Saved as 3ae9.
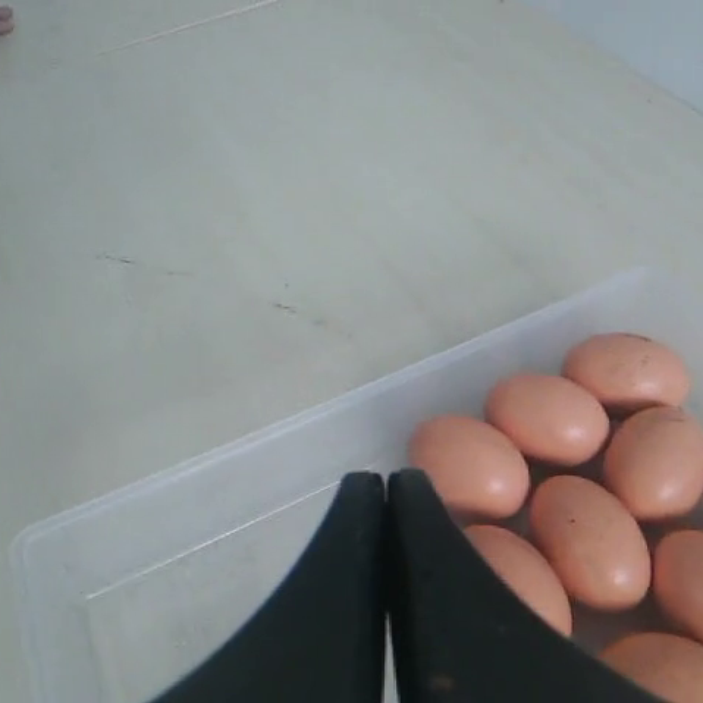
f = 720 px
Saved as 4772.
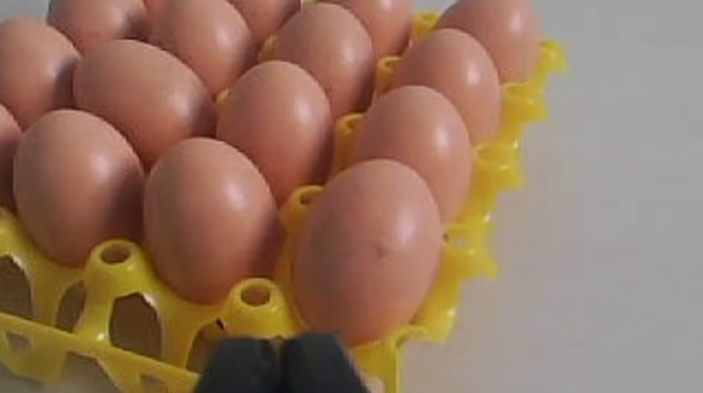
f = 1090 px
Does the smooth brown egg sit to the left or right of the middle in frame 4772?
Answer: left
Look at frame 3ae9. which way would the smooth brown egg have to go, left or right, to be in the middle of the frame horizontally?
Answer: left
